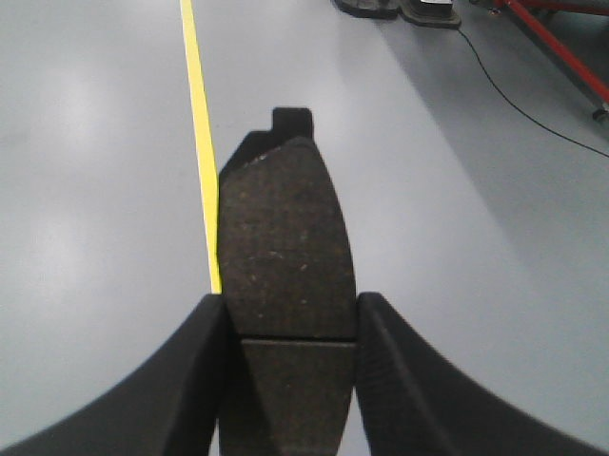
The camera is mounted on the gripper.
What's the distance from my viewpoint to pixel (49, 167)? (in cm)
About 143.8 cm.
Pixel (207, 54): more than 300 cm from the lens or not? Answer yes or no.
No.
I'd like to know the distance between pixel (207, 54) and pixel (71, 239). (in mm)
About 1095 mm.
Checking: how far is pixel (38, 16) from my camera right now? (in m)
About 2.006 m.
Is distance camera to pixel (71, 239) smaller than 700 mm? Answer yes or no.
No.
